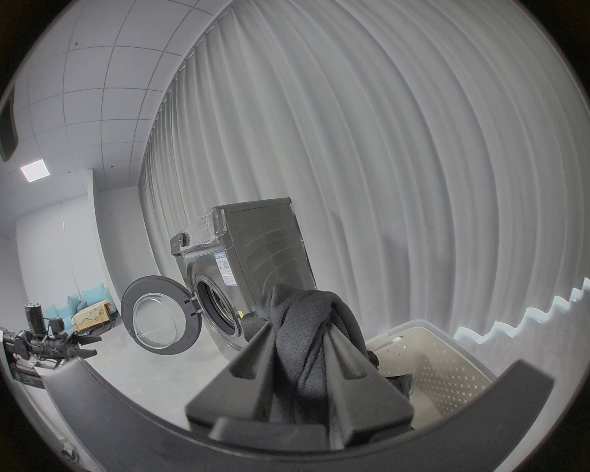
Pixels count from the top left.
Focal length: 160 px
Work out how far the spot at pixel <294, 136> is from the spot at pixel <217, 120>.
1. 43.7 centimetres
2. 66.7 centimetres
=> 2. 66.7 centimetres
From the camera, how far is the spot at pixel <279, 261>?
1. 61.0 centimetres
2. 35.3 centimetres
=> 1. 61.0 centimetres
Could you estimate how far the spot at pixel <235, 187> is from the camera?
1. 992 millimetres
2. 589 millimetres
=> 1. 992 millimetres
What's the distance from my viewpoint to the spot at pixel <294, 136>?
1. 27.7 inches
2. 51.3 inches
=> 1. 27.7 inches
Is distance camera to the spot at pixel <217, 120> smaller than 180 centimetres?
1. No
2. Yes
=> 2. Yes
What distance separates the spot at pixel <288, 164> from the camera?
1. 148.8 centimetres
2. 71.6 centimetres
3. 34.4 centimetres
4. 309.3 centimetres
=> 2. 71.6 centimetres
